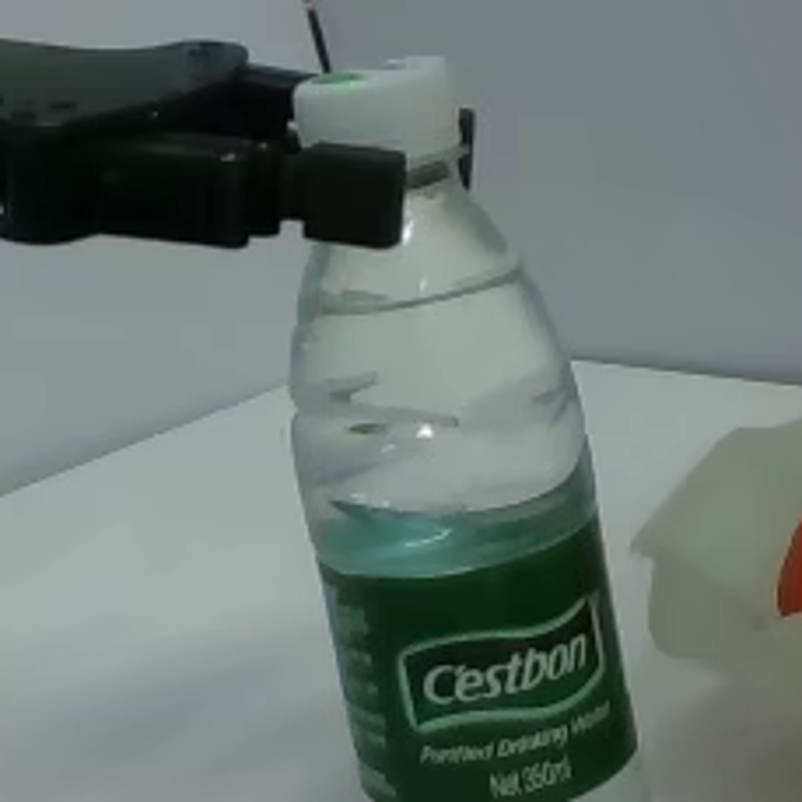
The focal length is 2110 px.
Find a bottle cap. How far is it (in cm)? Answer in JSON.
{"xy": [397, 106], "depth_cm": 41.2}
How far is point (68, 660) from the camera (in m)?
0.690
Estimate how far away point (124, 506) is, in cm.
85.5
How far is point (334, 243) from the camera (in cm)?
42.6
